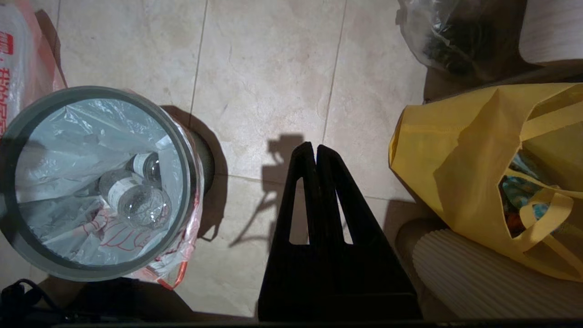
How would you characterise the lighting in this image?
Dim and uneven, with visible shadows
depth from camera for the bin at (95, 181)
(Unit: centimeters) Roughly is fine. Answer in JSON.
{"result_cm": 46}
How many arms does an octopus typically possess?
An octopus typically possesses eight arms.
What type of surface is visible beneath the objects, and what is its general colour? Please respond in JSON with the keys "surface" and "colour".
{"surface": "tiled floor", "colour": "beige"}
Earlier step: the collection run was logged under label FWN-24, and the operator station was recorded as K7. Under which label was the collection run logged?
FWN-24
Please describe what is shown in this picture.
A black two-fingered gripper is held above a tiled floor, with a round, bag-lined bin containing a clear plastic bottle on the left and a yellow bag on the right.
